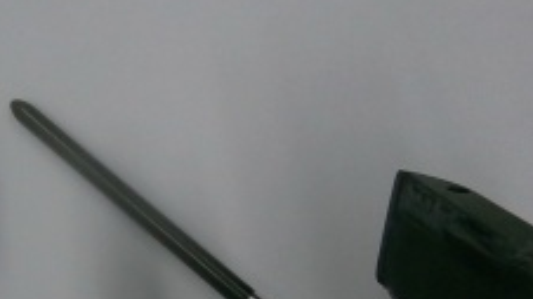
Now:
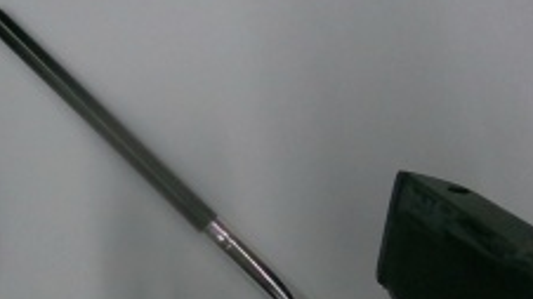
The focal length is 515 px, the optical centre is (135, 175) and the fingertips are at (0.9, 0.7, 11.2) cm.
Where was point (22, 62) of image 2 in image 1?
[47, 147]
